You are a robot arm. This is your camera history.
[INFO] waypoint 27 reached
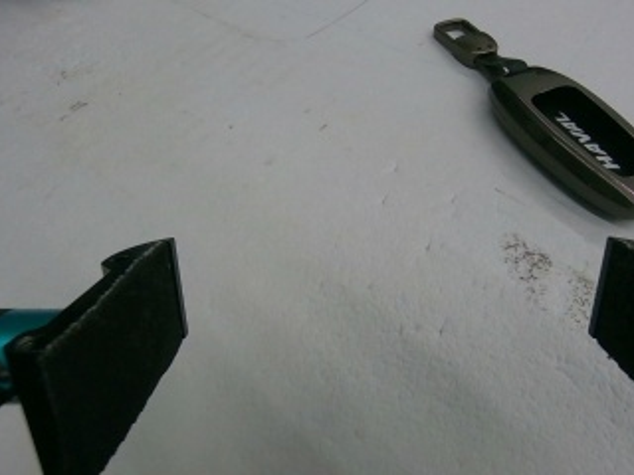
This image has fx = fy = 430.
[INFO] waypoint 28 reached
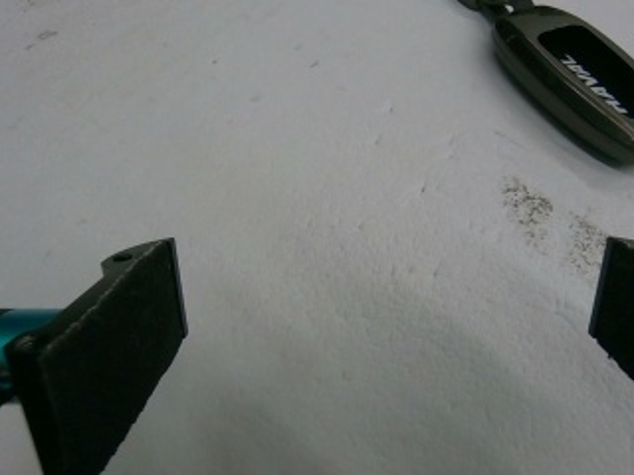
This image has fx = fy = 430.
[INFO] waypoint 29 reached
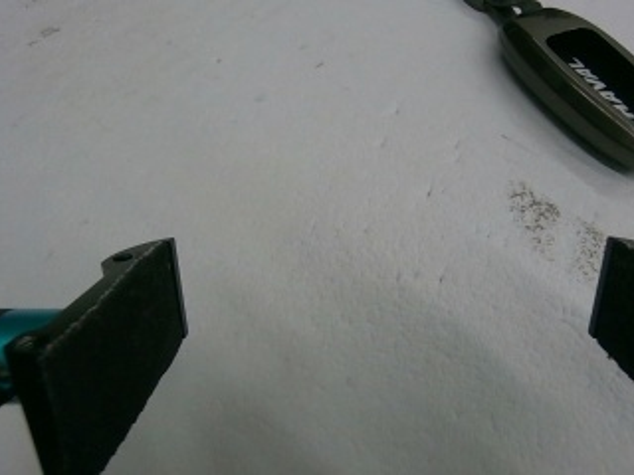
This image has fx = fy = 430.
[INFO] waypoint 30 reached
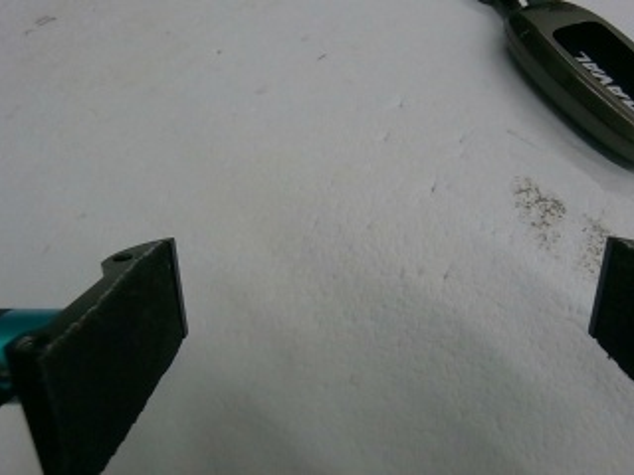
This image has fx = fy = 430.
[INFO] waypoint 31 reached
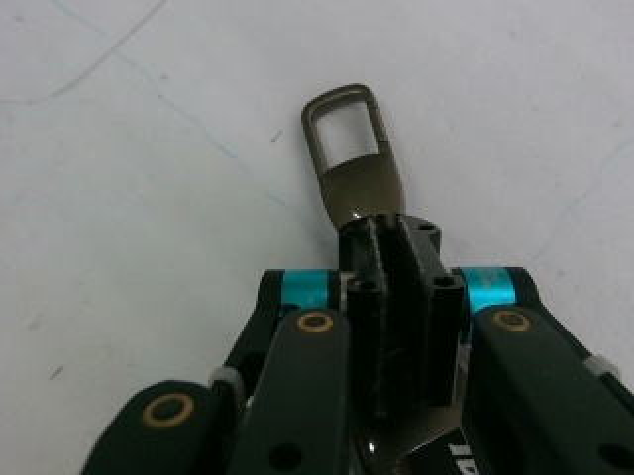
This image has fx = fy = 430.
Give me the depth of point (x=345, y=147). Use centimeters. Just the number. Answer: 11.8
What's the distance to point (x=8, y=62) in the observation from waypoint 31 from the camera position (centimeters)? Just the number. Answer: 13.1
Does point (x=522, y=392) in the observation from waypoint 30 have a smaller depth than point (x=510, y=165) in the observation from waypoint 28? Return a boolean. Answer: true
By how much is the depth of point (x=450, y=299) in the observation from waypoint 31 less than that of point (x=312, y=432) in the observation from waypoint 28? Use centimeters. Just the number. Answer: 3.8
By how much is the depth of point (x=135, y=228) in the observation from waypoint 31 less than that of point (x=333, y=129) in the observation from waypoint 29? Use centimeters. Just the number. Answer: 4.6
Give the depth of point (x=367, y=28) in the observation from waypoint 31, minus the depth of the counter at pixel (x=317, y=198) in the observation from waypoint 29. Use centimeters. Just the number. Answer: -2.8
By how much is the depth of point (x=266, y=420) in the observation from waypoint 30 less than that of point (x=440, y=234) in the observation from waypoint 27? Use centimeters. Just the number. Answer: 5.1
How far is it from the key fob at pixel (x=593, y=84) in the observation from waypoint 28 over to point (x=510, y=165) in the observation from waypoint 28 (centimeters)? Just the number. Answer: 4.8
